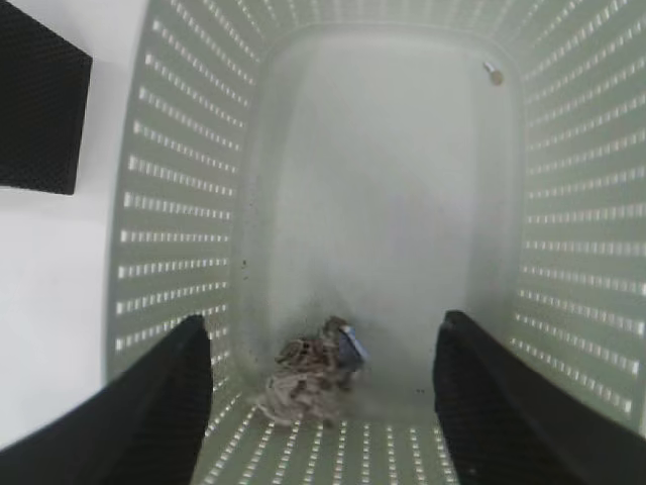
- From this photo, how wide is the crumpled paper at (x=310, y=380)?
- 3.7 centimeters
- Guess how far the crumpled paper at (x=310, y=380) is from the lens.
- 22.1 centimeters
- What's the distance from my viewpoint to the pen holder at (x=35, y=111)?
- 21.3 centimeters
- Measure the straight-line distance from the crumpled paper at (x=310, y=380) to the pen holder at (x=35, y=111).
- 16.6 centimeters
